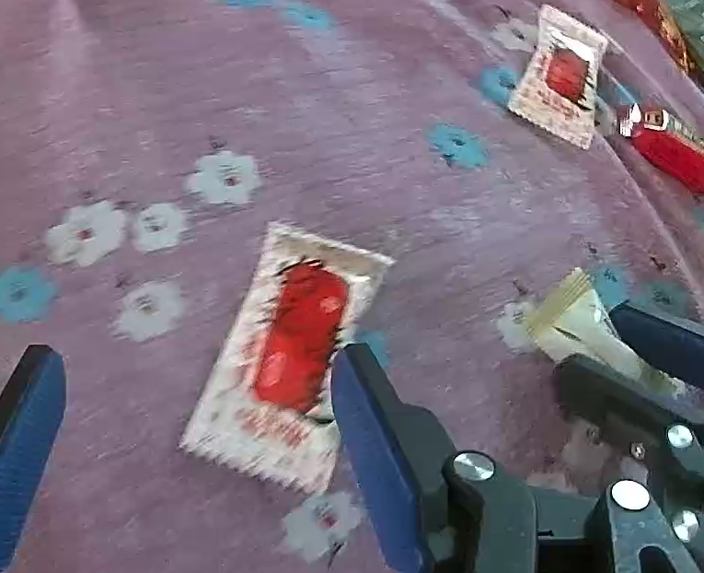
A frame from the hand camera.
which farther point 94,517 or point 396,19:
Point 396,19.
depth excess of point 439,67 over point 88,411:
8.9 centimetres.
point 316,390 to point 88,411 dist:
6.2 centimetres.
